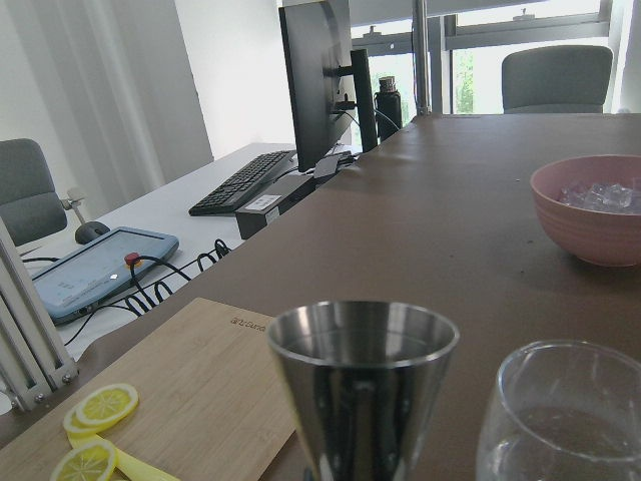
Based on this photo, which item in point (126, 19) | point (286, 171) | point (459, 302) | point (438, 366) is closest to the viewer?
point (438, 366)

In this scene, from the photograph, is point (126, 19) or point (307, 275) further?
point (126, 19)

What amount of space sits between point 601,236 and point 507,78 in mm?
1781

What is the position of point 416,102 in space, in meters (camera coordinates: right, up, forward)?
(0.278, 0.411, 1.362)

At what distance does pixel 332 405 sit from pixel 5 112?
260.3 cm

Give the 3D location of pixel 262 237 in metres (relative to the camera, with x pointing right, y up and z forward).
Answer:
(-0.100, 0.009, 0.800)

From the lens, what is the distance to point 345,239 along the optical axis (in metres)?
0.75

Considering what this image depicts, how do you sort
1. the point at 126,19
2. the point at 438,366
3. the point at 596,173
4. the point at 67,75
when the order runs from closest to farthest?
the point at 438,366 < the point at 596,173 < the point at 126,19 < the point at 67,75

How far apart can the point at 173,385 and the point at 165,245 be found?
22.86 inches

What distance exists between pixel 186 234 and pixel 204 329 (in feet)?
1.94

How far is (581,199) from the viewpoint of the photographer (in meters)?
0.62

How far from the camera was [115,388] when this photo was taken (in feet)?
1.58

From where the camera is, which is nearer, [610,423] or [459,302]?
[610,423]

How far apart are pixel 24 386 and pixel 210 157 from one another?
2.03 meters

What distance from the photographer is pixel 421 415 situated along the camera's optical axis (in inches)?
7.57

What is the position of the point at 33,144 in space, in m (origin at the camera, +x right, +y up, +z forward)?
(-1.232, 0.422, 1.991)

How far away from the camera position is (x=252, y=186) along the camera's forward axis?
1267 millimetres

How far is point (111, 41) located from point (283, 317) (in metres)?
2.42

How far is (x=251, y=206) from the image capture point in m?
1.04

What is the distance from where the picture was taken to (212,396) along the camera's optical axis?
0.46 meters

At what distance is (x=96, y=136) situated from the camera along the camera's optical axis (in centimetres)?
260.9

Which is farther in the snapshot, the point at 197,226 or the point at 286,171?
the point at 286,171

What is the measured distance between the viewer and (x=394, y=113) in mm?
1342
